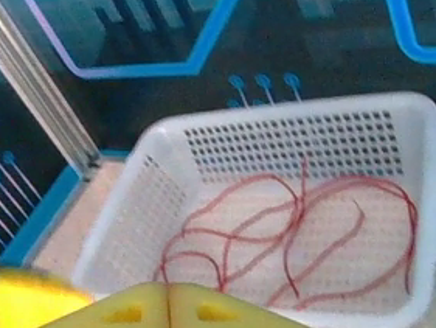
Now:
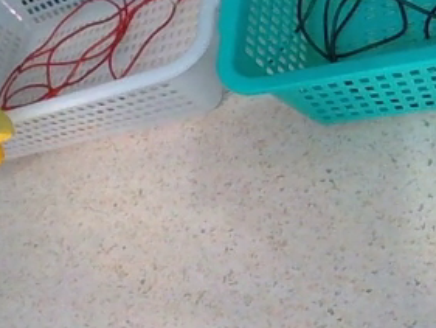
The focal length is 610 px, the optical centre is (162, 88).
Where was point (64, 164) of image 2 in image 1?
out of view
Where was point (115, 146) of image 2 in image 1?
out of view
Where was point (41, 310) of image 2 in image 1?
out of view
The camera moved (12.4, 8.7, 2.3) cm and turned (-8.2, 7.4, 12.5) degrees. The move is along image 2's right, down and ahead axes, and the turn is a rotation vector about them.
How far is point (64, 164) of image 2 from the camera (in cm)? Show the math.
Match in image 1: out of view, so can't triangulate
Estimated depth ≈ 61.6 cm
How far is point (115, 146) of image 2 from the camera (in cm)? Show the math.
Match in image 1: out of view, so can't triangulate
Estimated depth ≈ 59.1 cm
